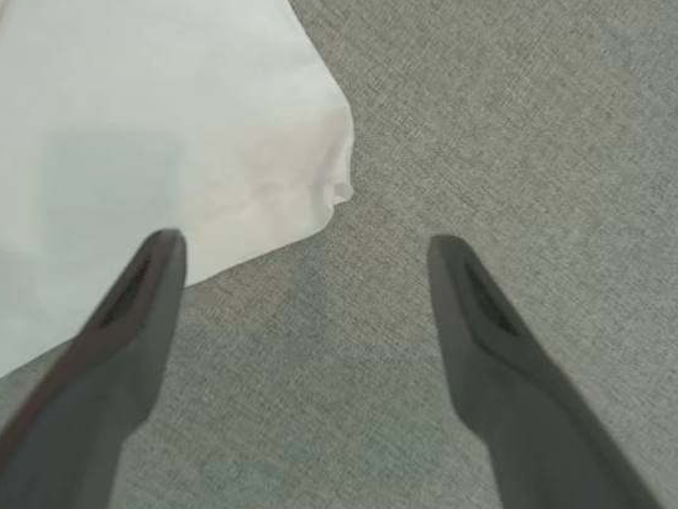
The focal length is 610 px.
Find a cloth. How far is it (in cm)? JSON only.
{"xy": [154, 113], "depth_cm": 17.1}
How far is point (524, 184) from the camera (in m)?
0.197
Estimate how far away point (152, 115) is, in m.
0.171
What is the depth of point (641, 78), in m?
0.207
